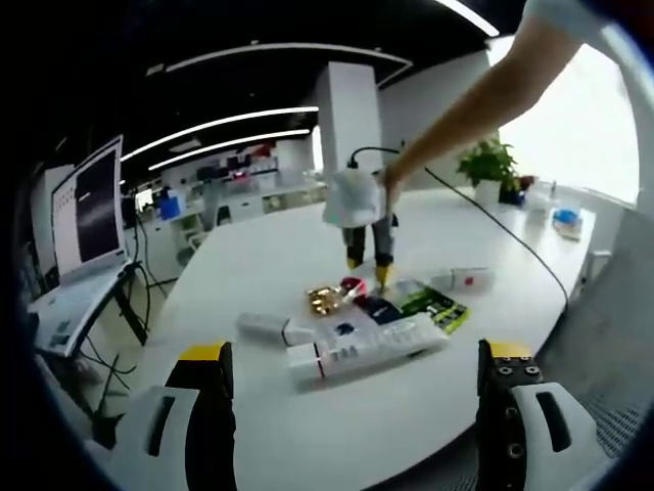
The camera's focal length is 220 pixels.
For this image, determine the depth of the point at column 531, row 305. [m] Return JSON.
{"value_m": 0.253}
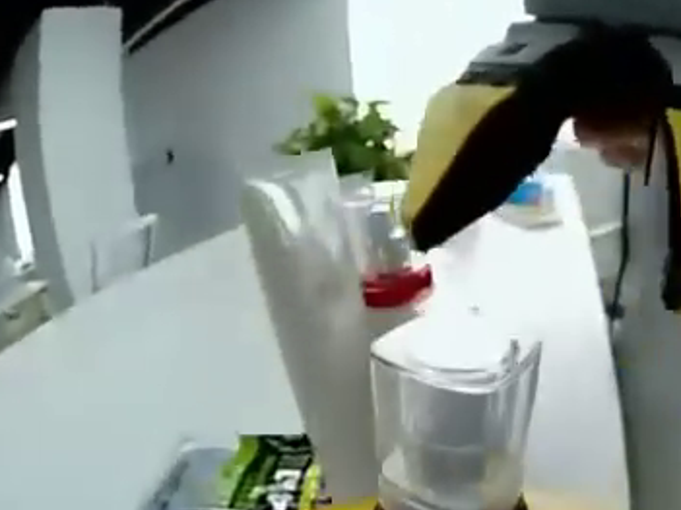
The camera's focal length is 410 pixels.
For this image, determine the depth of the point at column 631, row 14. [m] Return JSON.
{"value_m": 0.104}
